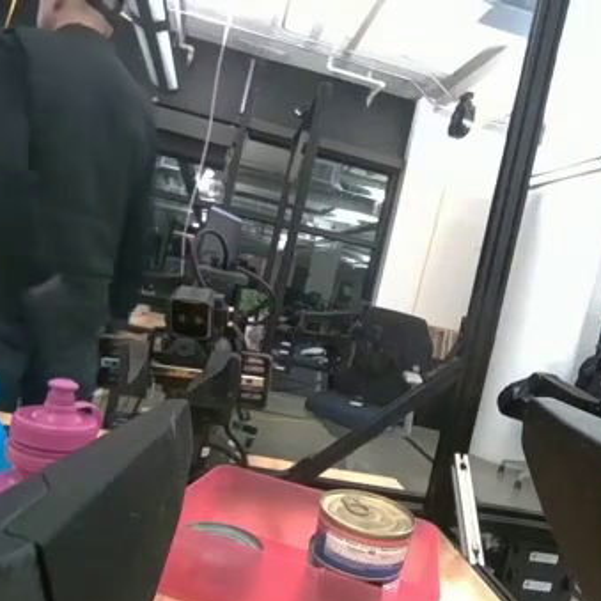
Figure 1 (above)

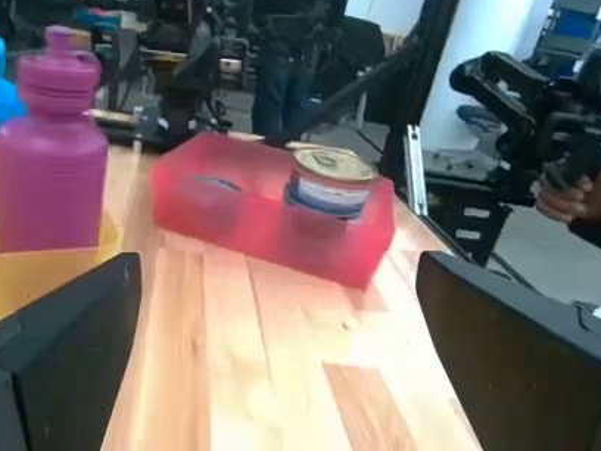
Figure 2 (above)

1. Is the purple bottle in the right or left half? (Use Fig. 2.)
left
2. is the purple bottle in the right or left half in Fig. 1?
left
